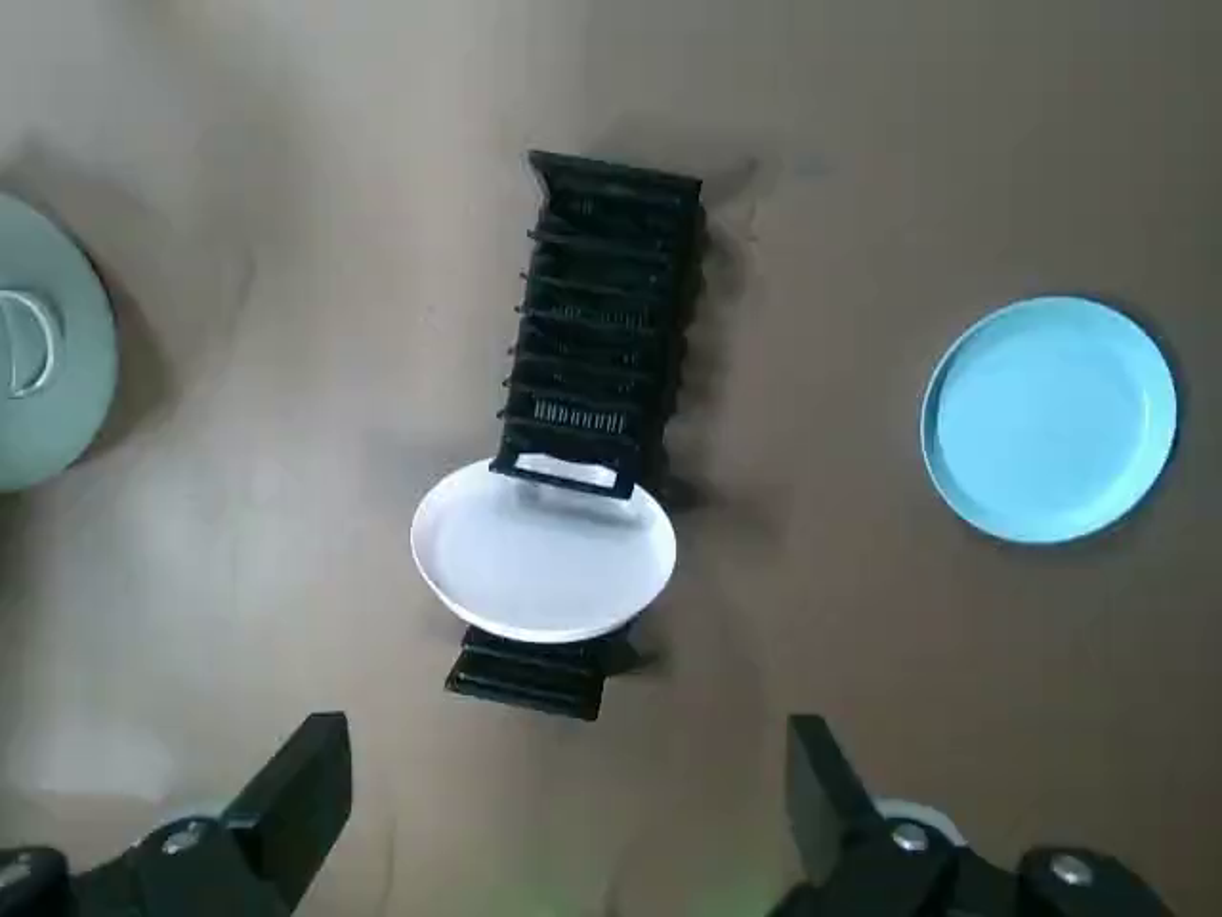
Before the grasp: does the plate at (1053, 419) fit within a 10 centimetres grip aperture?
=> no
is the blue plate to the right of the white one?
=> Yes, it's on the right.
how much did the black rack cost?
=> Can't tell the rack's price from a photo.
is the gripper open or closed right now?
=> It's open, with the two fingers wide apart.
